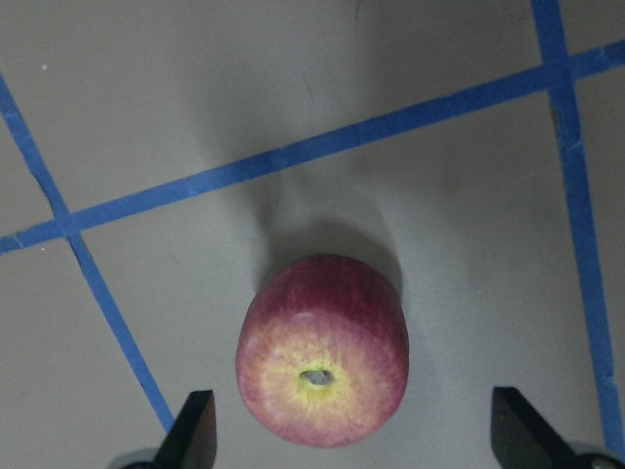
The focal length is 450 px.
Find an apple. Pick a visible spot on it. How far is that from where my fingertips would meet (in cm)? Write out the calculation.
Where the fingertips would meet: at (350, 398), depth ≈ 16.0 cm
Apple: at (322, 352), depth ≈ 17.2 cm
Forward = object depth - fingertip depth = 17.2 - 16.0 = 1.2 cm
Right of the fingertips ≈ -1.0 cm
Down from the fingertips ≈ -1.4 cm
Straight-line distance = √(forward² + right² + down²) = √(1.2² + (-1.0)² + (-1.4)²) = 2.1 cm
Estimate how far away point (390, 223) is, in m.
0.21
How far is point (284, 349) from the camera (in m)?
0.17
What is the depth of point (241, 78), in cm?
19.3
